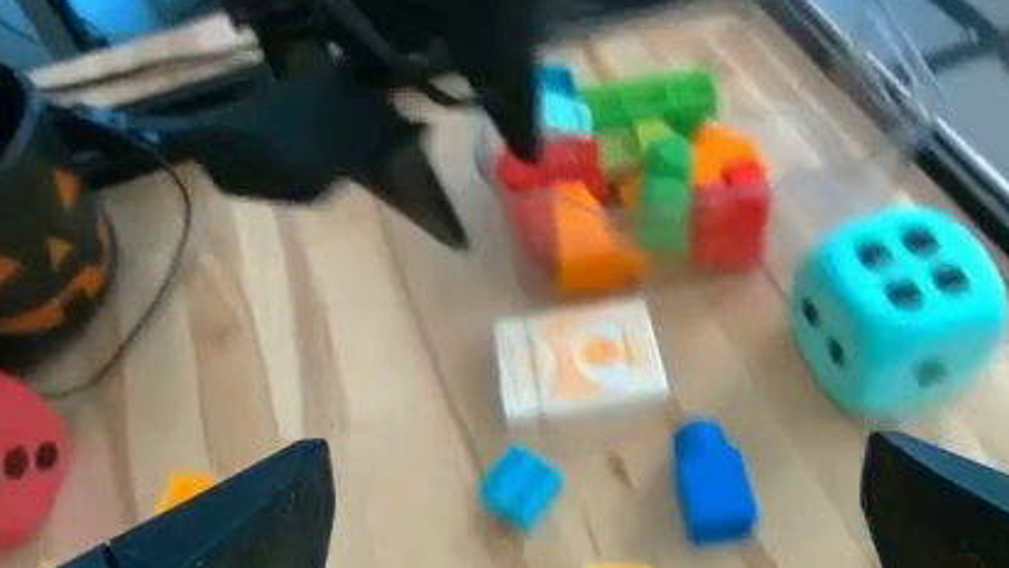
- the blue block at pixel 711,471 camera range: 39.4 cm.
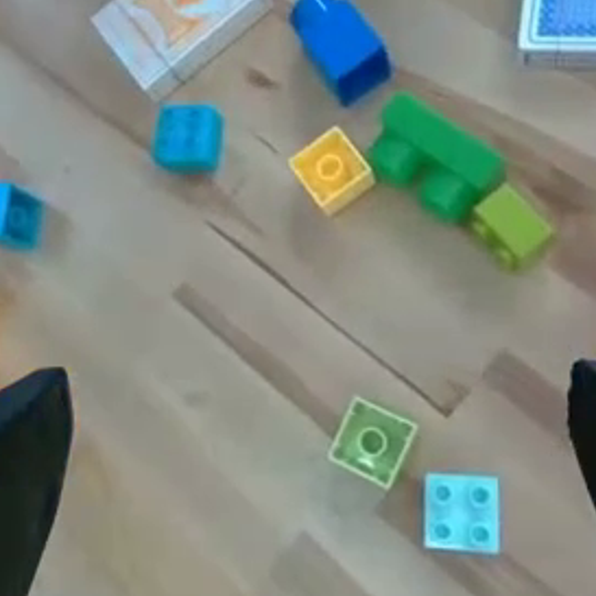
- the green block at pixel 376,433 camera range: 33.2 cm.
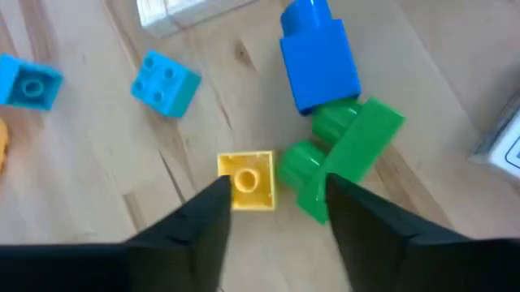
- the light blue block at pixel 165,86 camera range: 16.4 cm.
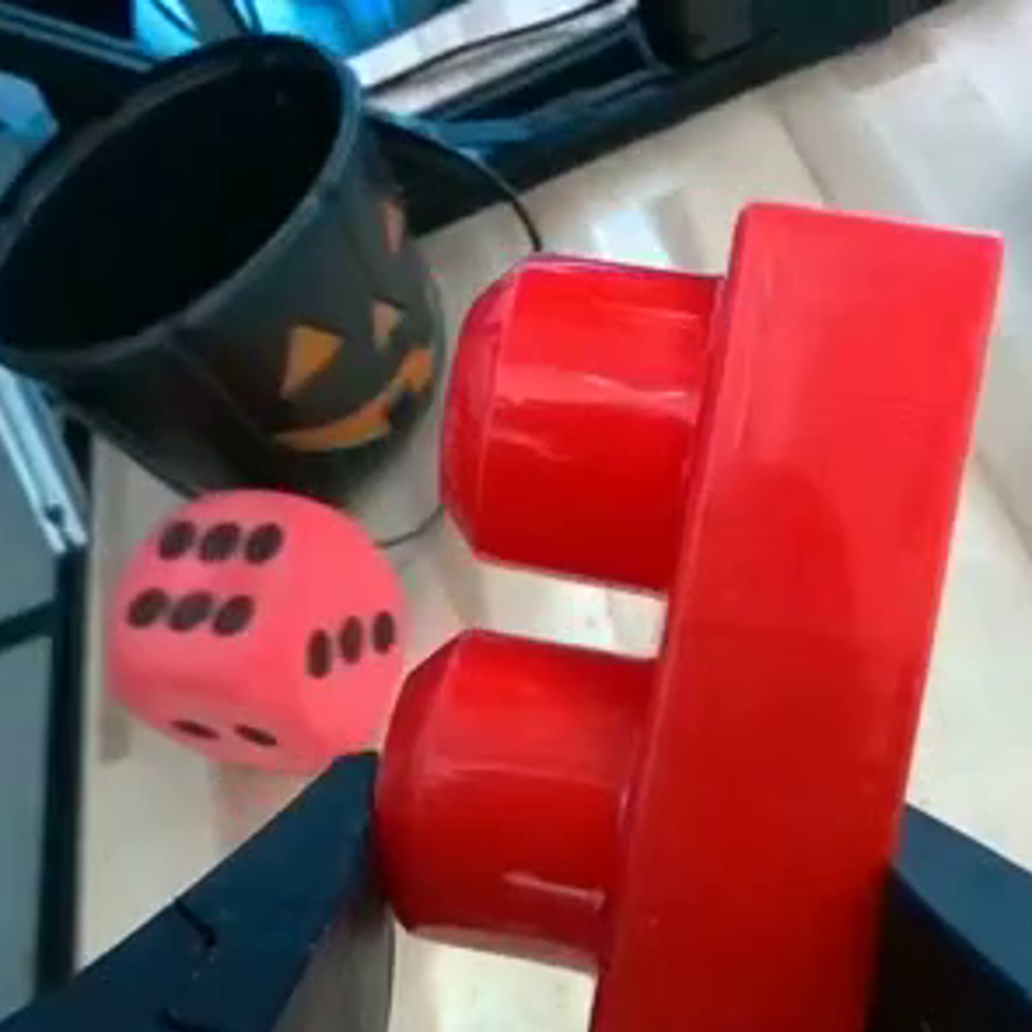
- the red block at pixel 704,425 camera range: 8.1 cm.
